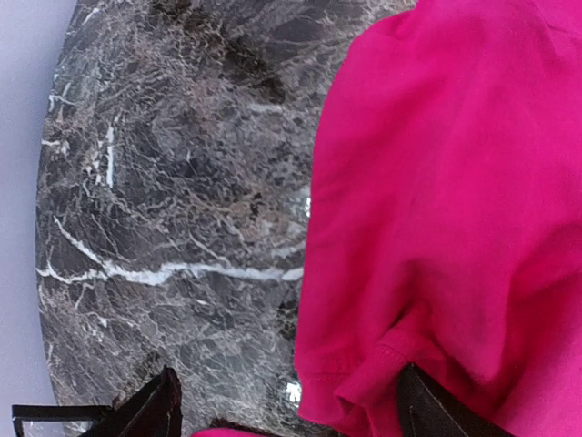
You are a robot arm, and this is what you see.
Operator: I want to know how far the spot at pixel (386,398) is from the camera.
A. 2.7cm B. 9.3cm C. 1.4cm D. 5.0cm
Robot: B
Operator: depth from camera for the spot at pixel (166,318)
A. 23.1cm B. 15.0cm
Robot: B
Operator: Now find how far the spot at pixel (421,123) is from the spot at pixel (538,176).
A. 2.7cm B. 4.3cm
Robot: B
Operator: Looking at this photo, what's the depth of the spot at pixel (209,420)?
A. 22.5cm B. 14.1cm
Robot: B
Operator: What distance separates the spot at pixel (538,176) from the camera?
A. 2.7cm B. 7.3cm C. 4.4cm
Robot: B
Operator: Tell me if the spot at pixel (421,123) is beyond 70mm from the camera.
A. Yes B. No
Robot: A
